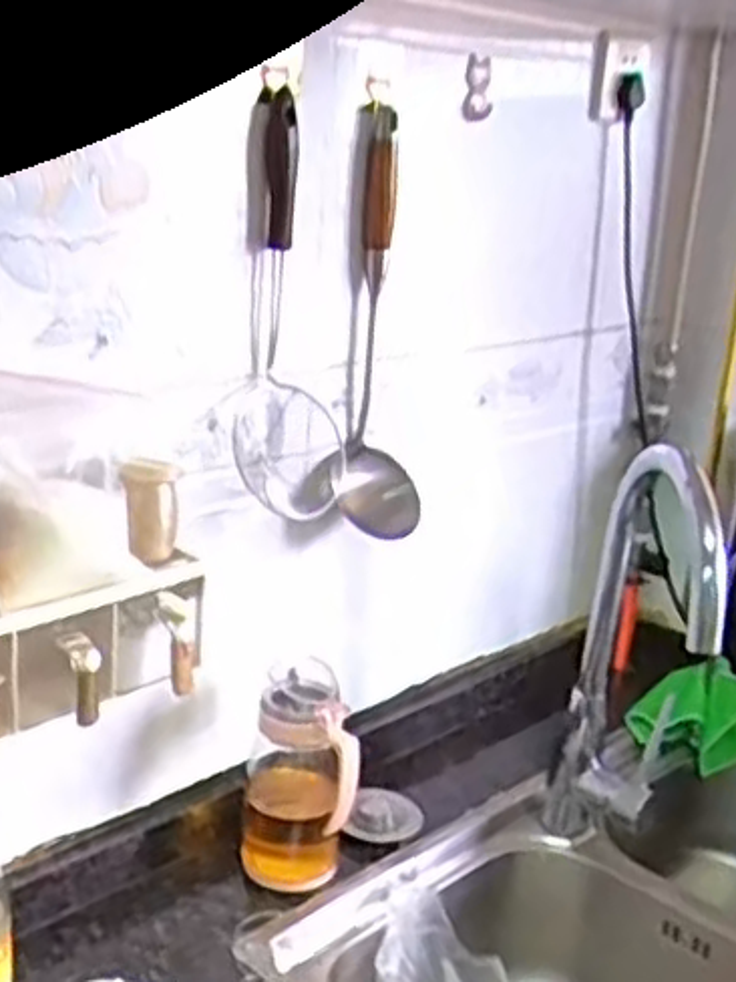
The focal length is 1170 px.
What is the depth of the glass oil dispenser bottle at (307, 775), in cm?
99.7
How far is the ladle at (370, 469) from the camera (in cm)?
105.5
